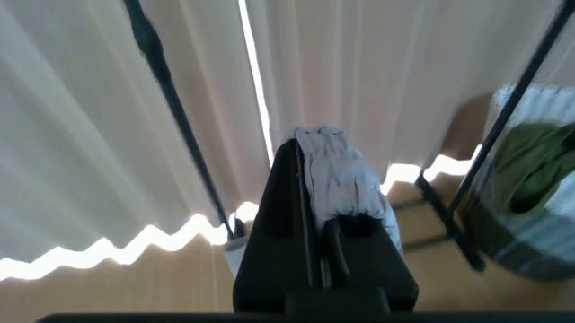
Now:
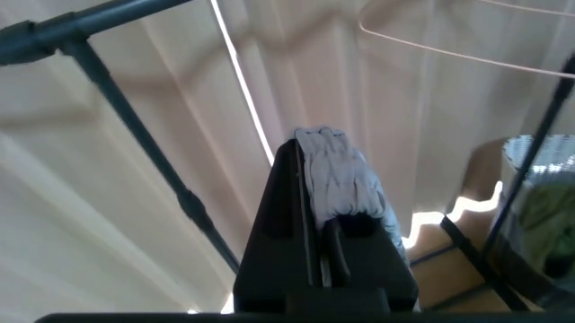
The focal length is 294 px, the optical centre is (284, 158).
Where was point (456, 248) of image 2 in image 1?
[426, 204]
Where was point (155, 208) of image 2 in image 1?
[115, 85]
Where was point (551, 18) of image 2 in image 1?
out of view
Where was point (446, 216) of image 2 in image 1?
[421, 175]
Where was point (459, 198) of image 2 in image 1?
[438, 156]
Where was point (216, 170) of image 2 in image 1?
[188, 54]
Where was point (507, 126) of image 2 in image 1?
[495, 77]
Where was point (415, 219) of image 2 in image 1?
[390, 170]
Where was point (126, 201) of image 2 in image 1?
[80, 63]
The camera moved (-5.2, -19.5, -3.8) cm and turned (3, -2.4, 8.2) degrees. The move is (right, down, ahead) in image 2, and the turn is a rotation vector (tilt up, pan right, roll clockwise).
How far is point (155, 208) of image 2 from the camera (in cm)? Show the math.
Match in image 1: (115, 85)
Lens distortion: small
With the camera's turn undone = (115, 85) rotated by (-3, 2.4, -8.2) degrees = (125, 126)
Parallax in y = 126 - 208 = -82 px
Pixels from centre = 126 - 158 = -32 px
Depth = (focal length * move down - pixels from centre * move ahead) / parallax = (294 * (-19.5) - (-32) * (-3.8)) / (-82) = (-5733 - 121.6) / (-82) = -5854.6 / (-82) = 71.4 cm
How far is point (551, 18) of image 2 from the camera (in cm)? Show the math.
Match in image 1: out of view, so can't triangulate
Depth by eye ≈ 69.0 cm
